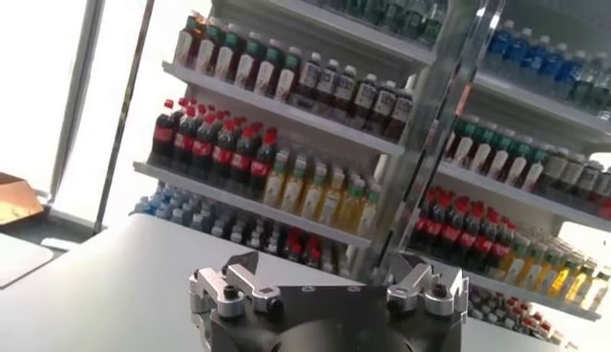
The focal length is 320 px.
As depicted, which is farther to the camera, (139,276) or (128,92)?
(128,92)

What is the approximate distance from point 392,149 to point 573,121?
2.308 ft

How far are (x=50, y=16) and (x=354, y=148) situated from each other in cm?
170.6

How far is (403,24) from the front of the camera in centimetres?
112.4

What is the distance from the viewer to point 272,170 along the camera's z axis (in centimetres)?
112.8

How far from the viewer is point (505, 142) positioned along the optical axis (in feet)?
3.834

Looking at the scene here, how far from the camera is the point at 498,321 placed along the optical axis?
1.247 meters

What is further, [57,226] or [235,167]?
[57,226]

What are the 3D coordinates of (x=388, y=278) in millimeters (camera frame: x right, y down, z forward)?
(281, 332, 1072)

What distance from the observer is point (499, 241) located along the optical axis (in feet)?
3.911

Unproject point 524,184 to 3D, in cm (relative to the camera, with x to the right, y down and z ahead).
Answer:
(83.6, 1.2, 119.1)

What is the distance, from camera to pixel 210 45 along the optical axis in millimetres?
1076

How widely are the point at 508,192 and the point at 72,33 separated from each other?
86.49 inches

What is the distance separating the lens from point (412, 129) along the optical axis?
1.152 metres

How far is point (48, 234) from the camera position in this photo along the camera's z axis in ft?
5.529

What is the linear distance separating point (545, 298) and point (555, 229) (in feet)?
1.730

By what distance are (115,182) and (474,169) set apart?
1760 mm

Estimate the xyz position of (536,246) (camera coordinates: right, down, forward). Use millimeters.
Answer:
(896, 253, 1213)

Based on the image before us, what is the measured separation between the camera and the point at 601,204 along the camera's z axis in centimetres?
121.7

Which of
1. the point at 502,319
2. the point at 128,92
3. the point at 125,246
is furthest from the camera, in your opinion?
the point at 502,319

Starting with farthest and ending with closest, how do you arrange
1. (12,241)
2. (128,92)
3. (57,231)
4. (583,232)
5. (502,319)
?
(57,231) > (583,232) > (502,319) > (128,92) > (12,241)

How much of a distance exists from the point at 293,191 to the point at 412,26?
2.389 feet

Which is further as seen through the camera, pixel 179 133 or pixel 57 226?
pixel 57 226
